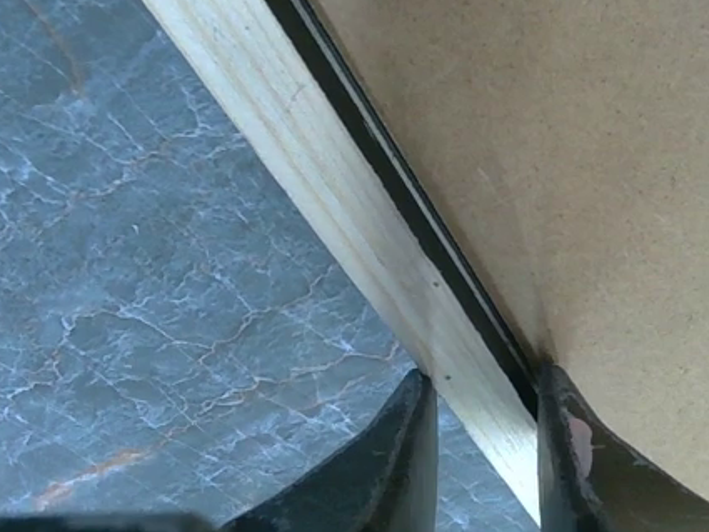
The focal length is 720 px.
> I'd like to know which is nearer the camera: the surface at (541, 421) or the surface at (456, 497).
the surface at (541, 421)
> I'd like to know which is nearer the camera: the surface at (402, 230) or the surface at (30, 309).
the surface at (402, 230)
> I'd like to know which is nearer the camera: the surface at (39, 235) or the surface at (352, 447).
the surface at (352, 447)
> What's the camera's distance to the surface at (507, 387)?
14.4cm, roughly.
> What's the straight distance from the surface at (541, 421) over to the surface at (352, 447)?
Estimated: 3.8cm.
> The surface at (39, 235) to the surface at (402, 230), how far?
It comes to 8.0cm.
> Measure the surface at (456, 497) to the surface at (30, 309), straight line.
Roughly 11.6cm in a straight line.
